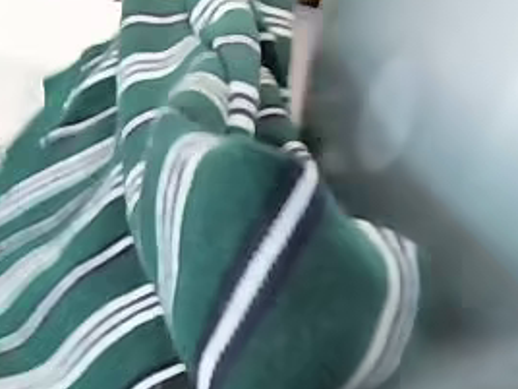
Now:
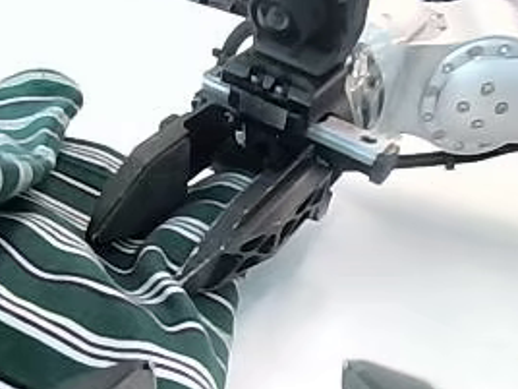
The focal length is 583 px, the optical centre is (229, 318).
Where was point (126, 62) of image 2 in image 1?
out of view
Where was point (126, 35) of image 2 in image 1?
out of view
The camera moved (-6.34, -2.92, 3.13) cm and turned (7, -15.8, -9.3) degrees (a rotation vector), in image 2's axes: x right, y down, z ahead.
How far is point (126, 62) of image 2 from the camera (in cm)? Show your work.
Same point in image 1: out of view, so can't triangulate
Depth by eye ≈ 45.5 cm
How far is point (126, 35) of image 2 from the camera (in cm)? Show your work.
Same point in image 1: out of view, so can't triangulate
Depth by eye ≈ 51.5 cm
